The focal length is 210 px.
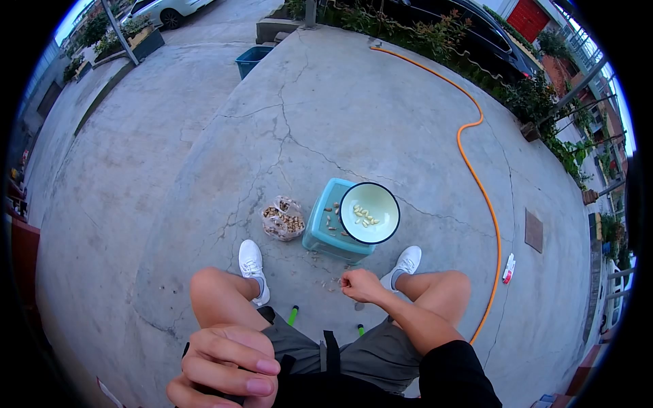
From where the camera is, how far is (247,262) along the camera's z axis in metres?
0.829

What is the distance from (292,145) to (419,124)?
83.7 cm

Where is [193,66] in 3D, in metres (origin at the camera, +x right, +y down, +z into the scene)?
(-1.930, -2.040, 2.131)

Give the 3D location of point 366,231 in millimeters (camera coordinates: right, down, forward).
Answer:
(128, 83, 620)

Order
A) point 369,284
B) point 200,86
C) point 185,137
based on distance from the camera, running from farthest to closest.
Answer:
point 200,86 > point 185,137 > point 369,284

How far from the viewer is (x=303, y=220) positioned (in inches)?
36.98

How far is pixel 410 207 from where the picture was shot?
3.359 feet

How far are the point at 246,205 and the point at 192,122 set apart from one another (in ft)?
4.745

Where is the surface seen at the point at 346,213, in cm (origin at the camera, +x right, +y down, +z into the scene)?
(6.9, 2.9, 63.8)

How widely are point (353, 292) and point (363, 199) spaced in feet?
1.043

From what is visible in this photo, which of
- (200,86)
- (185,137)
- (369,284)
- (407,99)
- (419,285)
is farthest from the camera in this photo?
(200,86)

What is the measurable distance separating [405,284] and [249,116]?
1187 millimetres

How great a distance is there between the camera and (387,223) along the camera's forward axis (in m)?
0.640

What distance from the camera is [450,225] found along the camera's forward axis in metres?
1.026

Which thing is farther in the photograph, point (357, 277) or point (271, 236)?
point (271, 236)

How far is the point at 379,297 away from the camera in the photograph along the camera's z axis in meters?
0.439

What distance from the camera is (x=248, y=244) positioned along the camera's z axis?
34.47 inches

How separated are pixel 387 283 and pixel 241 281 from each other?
61.2 cm

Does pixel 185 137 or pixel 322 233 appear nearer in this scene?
pixel 322 233

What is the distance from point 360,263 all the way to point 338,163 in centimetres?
51.1

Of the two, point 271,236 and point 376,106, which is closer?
point 271,236

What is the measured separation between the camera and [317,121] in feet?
3.738

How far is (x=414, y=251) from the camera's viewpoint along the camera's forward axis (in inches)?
36.32
